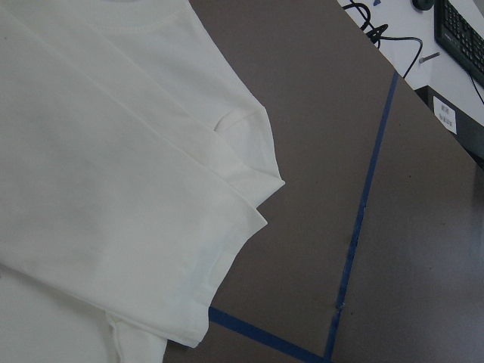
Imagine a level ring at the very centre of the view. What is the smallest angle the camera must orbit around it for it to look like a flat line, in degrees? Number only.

54

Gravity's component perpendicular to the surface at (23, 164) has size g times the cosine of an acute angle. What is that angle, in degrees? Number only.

1

